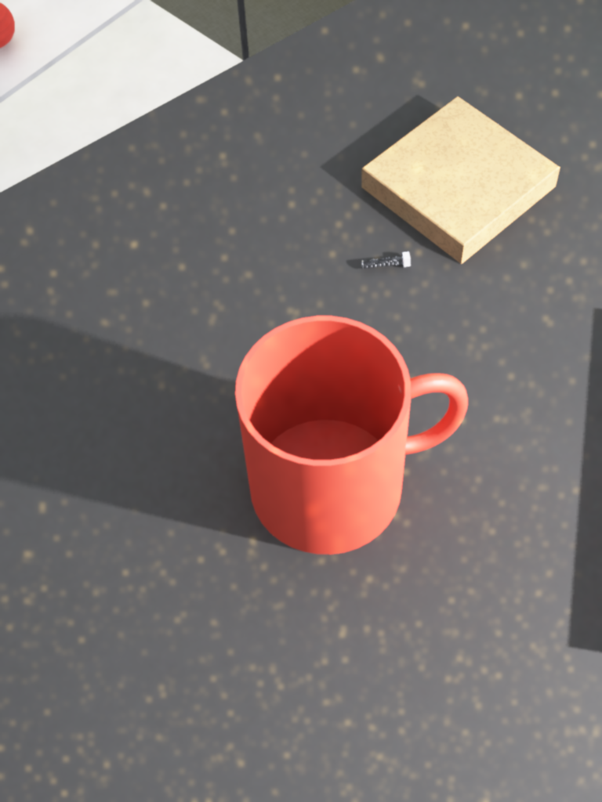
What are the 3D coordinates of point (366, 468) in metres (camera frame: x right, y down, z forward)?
(0.033, 0.034, 0.586)

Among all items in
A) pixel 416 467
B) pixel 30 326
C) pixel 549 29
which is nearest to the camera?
pixel 416 467

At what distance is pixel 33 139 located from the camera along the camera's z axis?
68.02 inches

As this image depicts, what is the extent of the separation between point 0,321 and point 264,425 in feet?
0.667

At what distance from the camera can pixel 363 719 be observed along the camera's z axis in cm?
61.7

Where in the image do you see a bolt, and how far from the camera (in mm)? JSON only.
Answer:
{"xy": [388, 261], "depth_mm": 763}

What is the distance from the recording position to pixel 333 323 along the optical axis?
0.617m

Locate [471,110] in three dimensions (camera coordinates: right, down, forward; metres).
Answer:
(0.119, -0.202, 0.810)

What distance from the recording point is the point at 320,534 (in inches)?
25.30

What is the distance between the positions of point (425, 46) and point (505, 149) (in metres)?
0.133

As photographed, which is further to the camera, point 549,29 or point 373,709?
point 549,29

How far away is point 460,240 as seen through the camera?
0.753 meters

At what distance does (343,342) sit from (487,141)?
243 mm

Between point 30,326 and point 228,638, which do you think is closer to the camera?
point 228,638

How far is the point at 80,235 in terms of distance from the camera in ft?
2.594

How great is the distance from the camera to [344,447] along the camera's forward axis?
2.285ft

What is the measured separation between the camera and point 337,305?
0.754 m

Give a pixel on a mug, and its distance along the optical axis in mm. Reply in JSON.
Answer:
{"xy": [328, 417], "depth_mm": 703}

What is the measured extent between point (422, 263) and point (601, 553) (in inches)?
8.93
